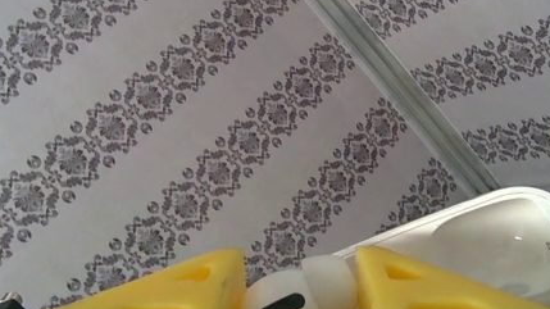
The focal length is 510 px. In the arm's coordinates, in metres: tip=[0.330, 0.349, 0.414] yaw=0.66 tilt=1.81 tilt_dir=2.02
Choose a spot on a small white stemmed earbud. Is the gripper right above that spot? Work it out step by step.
Small white stemmed earbud: at (295, 308)
Going straight down, the gripper lands at: (301, 272)
Error right in the picture ≈ -0.001 m
Error up in the picture ≈ -0.009 m
Picture right, in the arm's axes = (cos(yaw), sin(yaw)) = (cos(0.66), sin(0.66)) = (0.790, 0.613)
Picture up, in the arm's axes = (-sin(yaw), cos(yaw)) = (-0.613, 0.790)
Move = error right × picture right + error up × picture up = -0.001 × (0.790, 0.613) + (-0.009) × (-0.613, 0.790) = (0.005, -0.008) m
Target = tip + move = (0.330, 0.349) + (0.005, -0.008) = (0.335, 0.341) m
Distance to move = √(0.005² + (-0.008)²) = 0.009 m
Lined up (within 0.02 m)? 0.009 < 0.02, so yes
